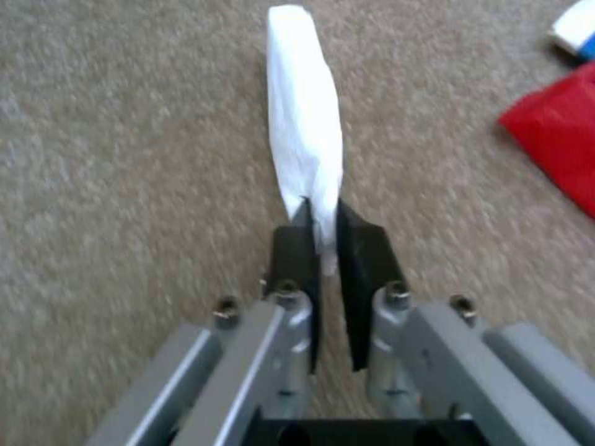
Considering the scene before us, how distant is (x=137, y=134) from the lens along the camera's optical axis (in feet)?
0.482

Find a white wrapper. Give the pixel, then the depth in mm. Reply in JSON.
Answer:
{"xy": [304, 134], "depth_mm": 131}

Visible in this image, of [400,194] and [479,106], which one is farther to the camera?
[479,106]

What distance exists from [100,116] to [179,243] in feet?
0.238

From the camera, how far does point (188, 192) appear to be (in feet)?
0.444

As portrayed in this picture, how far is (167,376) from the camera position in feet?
0.207

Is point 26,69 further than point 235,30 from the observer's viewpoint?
No

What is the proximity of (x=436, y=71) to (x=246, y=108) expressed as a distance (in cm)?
12.6

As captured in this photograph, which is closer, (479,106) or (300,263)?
(300,263)

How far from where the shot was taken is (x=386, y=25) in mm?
216

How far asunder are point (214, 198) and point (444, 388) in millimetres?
105

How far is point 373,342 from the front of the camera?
3.45 inches

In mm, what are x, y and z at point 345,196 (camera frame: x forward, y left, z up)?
(144, -22, 9)

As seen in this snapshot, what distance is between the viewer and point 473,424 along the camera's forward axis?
0.185 feet

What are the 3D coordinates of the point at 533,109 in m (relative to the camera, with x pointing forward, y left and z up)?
(0.166, -0.131, 0.047)

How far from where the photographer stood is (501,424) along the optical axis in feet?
0.168

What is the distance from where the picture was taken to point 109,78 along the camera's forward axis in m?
0.162

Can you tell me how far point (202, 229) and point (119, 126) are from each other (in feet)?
0.210
